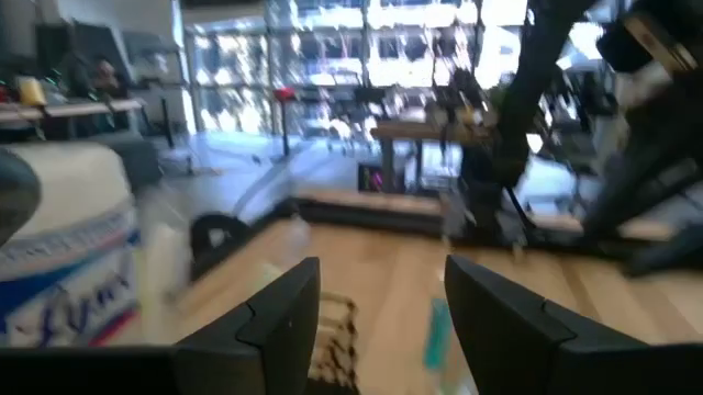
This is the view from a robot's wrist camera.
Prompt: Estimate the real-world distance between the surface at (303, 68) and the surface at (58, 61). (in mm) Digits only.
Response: 2423

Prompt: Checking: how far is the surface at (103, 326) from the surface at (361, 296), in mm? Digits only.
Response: 280

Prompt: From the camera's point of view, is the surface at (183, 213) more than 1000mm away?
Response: Yes

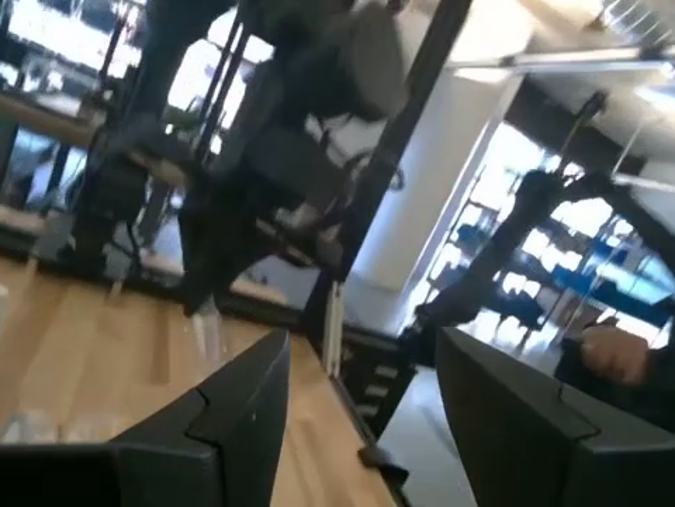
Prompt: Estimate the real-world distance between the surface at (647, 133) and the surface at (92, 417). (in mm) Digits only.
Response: 5423

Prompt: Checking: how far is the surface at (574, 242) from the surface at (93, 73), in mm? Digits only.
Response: 4035

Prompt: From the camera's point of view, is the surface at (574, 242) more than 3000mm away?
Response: Yes

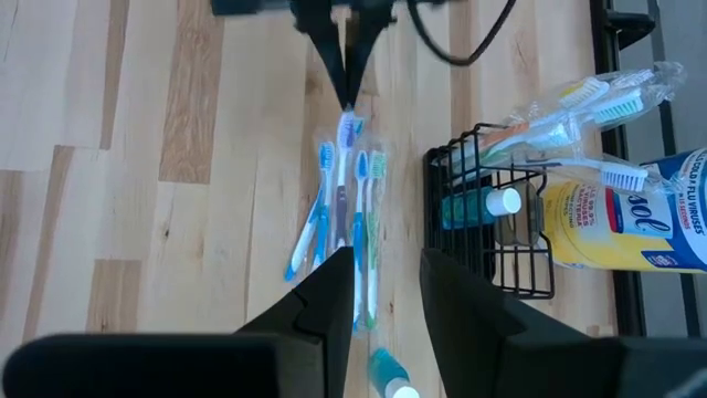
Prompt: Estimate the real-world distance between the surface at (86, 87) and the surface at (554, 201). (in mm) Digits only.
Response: 493

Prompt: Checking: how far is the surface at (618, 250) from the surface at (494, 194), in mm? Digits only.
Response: 135

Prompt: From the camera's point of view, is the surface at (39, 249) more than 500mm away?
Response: No

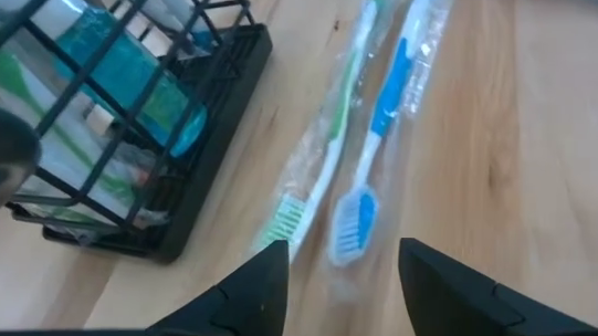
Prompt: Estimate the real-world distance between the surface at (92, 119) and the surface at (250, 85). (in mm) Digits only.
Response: 95

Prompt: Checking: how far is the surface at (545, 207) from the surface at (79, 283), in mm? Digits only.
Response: 209

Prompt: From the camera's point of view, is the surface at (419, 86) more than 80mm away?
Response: Yes

